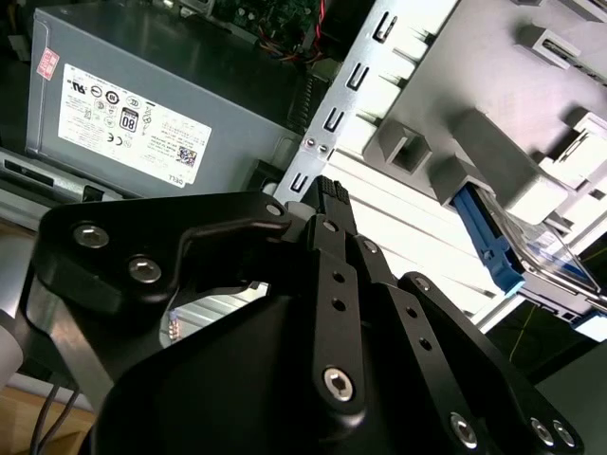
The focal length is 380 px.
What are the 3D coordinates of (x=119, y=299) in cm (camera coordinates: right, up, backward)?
(-3.3, -1.3, -6.7)

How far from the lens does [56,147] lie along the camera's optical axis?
0.209 metres

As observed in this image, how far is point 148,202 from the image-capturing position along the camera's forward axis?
0.092 metres

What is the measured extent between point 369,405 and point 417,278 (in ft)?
0.194

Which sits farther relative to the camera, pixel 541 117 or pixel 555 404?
pixel 555 404

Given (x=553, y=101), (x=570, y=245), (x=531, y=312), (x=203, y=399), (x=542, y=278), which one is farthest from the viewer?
(x=531, y=312)

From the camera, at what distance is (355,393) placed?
6.4 cm

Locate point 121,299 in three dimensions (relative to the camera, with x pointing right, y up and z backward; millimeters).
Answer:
(-32, -13, -67)

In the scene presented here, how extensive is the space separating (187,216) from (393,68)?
28.7cm

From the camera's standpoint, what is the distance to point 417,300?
0.103 meters

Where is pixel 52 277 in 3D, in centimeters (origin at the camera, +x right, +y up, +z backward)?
(-4.7, -1.0, -7.0)

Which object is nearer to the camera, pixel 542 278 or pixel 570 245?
pixel 542 278

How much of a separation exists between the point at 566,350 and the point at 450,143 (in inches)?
70.84

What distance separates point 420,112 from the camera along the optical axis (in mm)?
338

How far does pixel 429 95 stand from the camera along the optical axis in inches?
12.96

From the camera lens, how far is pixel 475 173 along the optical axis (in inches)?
13.27

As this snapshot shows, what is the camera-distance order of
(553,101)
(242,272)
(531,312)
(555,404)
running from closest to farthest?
(242,272) → (553,101) → (531,312) → (555,404)

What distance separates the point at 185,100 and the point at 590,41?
0.319 meters

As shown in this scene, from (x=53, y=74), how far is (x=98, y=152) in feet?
0.141

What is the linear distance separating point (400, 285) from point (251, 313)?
2.23 inches

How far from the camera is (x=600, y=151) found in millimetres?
334

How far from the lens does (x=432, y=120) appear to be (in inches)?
13.46

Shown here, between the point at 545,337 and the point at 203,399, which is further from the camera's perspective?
the point at 545,337
